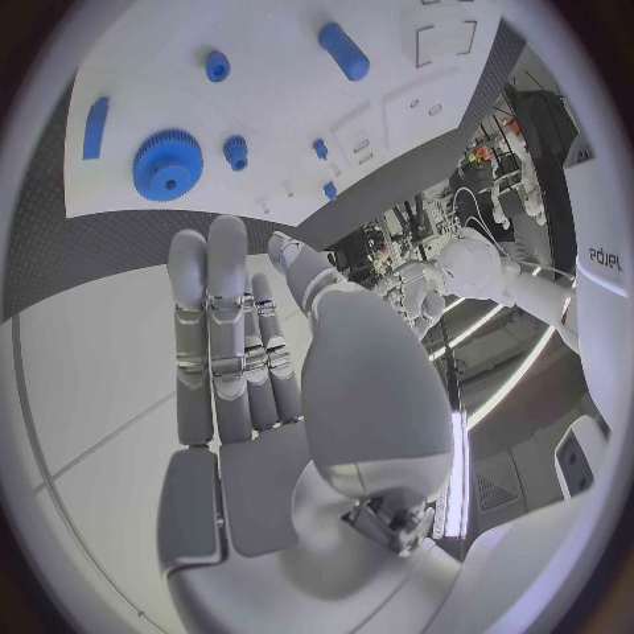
Q1. Tell me the distance from the camera to the spot at column 420, row 182.
Options: 944 mm | 444 mm | 209 mm | 2005 mm
A1. 444 mm

Q2. Estimate the distance from the camera to the spot at column 284, row 126.
Options: 20 mm | 140 mm | 73 mm | 38 mm
A2. 140 mm

Q3. What distance separates the spot at column 284, row 126 from the spot at column 234, row 152?
Options: 57 mm | 243 mm | 117 mm
A3. 57 mm

Q4. Give the 3D distance separating the spot at column 458, row 447 and the spot at column 262, row 189.
Options: 3406 mm | 1326 mm | 2125 mm | 828 mm
A4. 828 mm

Q5. Find the distance between the spot at column 458, row 447 and the camera.
Options: 858 mm | 449 mm
A5. 449 mm

Q6. Of the spot at column 262, row 189 and the spot at column 172, row 201, which lies nearer to the camera?
Options: the spot at column 172, row 201 | the spot at column 262, row 189
A6. the spot at column 172, row 201

Q7. Looking at this photo, what's the depth of the spot at column 209, row 161?
Options: 134 mm | 449 mm | 245 mm
A7. 134 mm

